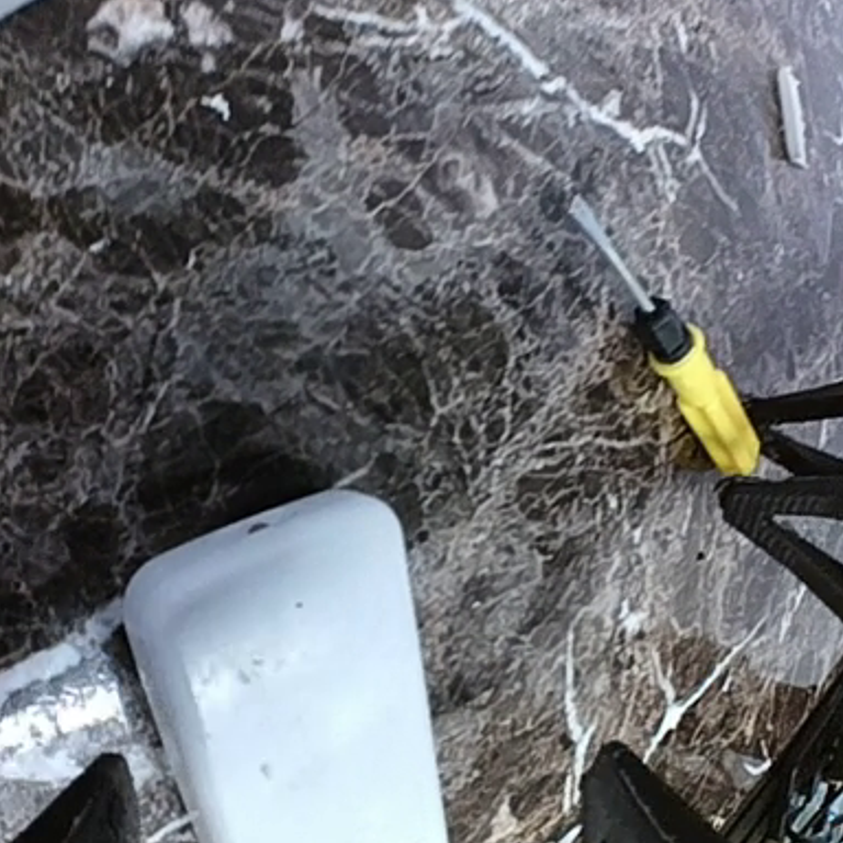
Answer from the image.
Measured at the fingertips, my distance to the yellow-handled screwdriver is 17 cm.
